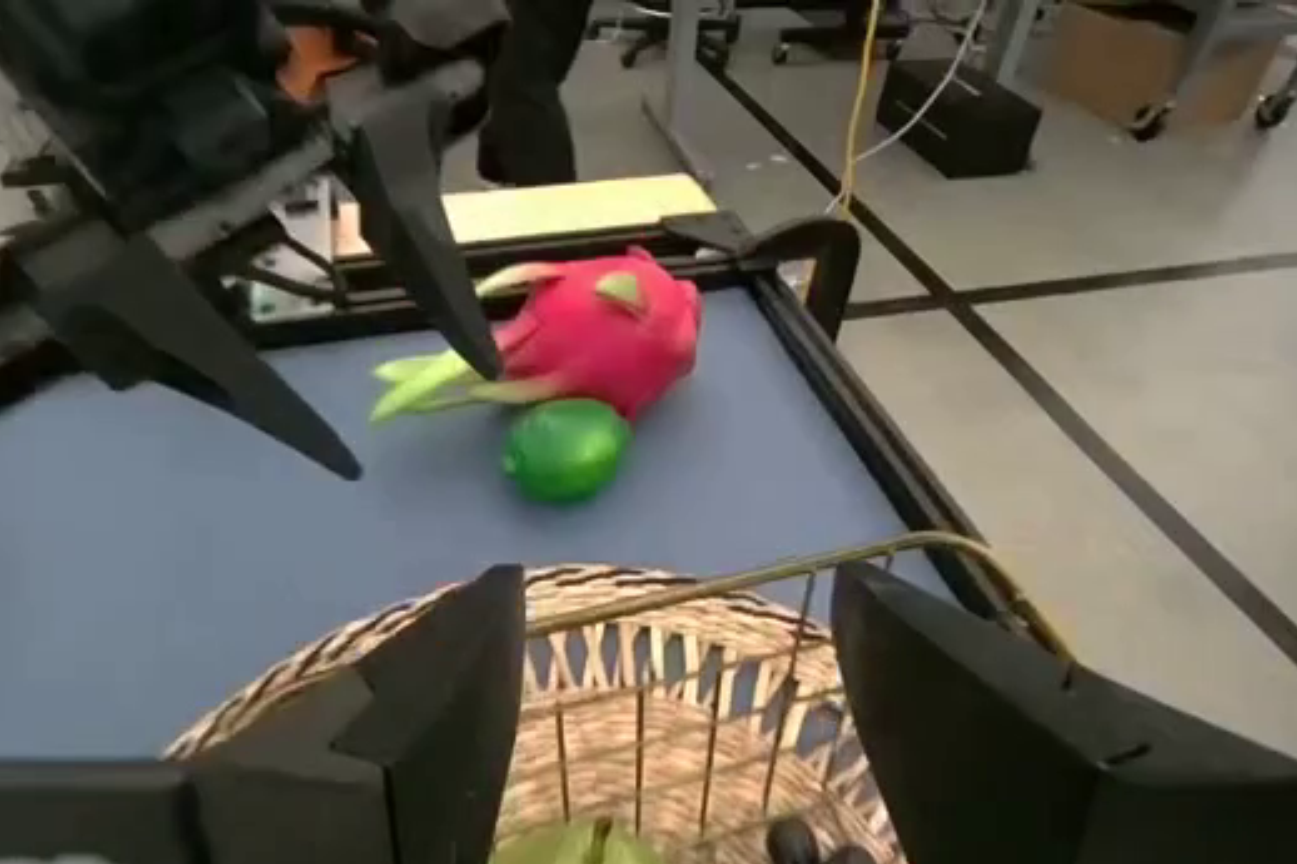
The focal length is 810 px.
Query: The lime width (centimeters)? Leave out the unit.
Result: 6.1
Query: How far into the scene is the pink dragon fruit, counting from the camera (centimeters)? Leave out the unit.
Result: 41.9
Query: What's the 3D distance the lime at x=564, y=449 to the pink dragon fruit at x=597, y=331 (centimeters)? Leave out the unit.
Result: 6.5
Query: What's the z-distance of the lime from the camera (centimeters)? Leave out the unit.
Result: 40.1
